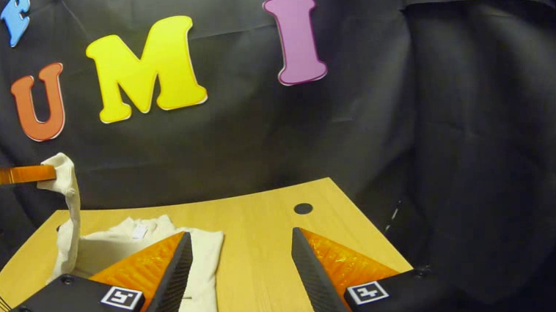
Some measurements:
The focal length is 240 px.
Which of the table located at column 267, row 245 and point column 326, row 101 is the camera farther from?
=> Point column 326, row 101 sits farther back.
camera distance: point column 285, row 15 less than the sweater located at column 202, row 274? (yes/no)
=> no
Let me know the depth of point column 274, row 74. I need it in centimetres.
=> 65.6 centimetres or so.
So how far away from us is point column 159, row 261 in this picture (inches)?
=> Its depth is about 4.0 inches.
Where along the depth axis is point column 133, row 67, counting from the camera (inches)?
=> Estimated at 21.4 inches.
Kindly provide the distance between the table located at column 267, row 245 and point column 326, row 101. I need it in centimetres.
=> ~51.1 centimetres
